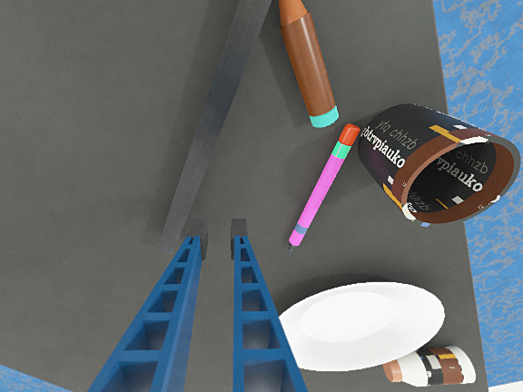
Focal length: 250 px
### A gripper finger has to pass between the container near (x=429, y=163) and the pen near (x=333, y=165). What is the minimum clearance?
6 millimetres

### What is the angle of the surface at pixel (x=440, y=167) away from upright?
2 degrees

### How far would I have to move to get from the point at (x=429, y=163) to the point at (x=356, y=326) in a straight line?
288 millimetres

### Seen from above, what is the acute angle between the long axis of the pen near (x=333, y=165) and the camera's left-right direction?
73 degrees

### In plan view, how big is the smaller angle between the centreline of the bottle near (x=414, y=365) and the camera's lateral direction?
4 degrees

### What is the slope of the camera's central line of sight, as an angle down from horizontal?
55 degrees

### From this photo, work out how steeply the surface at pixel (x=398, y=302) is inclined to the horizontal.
21 degrees

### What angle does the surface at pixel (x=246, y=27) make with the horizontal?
0 degrees

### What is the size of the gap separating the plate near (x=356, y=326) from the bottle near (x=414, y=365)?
14 millimetres

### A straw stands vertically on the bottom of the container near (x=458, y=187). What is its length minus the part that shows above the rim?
60 millimetres

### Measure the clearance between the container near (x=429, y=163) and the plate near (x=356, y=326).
112 millimetres

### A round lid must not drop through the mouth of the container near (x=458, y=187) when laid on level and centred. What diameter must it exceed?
53 millimetres

